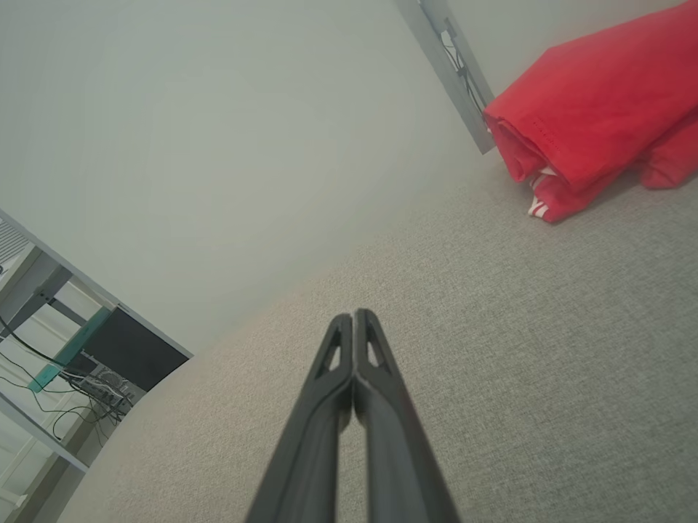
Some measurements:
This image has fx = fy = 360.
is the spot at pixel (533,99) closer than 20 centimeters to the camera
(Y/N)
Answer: N
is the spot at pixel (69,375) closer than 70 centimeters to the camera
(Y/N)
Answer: N
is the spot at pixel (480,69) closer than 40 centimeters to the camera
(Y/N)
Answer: N
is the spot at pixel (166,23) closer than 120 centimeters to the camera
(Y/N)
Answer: Y
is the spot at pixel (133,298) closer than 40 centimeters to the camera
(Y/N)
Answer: N
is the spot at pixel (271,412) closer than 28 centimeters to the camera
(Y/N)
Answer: N
